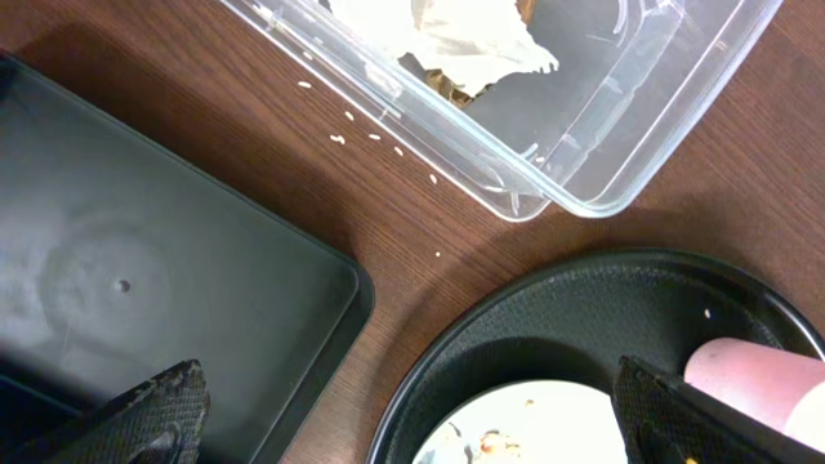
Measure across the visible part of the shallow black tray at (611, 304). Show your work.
True span ≈ 26.2 cm
Edges: (402, 383), (771, 290)
Apparent span = √((771 − 402)² + (383 − 290)²) = 381 px
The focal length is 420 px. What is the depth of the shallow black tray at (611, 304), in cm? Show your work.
Depth = focal length × true span / apparent span = 420 × 26.2 / 381 = 28.9 cm
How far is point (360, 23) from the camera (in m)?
0.241
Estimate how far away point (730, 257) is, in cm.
30.2
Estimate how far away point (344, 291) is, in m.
0.270
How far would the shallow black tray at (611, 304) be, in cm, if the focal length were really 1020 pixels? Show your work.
Depth = focal length × true span / apparent span = 1020 × 26.2 / 381 = 70.1 cm
